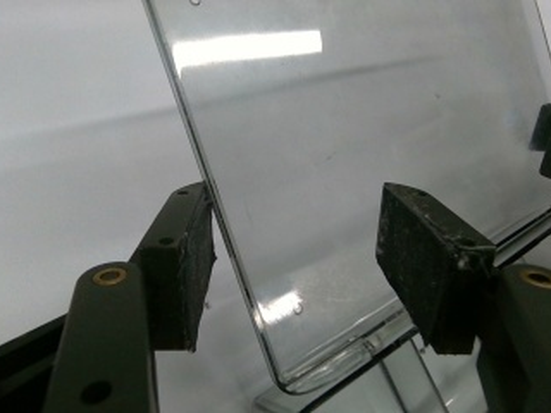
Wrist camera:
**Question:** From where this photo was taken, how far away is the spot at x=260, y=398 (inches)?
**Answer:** 5.3

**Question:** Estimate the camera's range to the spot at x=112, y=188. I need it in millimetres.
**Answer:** 140

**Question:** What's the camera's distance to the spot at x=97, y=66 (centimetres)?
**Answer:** 15.3

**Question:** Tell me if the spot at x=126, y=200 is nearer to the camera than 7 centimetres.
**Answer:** no

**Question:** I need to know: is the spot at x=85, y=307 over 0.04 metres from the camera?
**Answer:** yes

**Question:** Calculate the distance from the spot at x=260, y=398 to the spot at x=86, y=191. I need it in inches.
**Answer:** 3.9

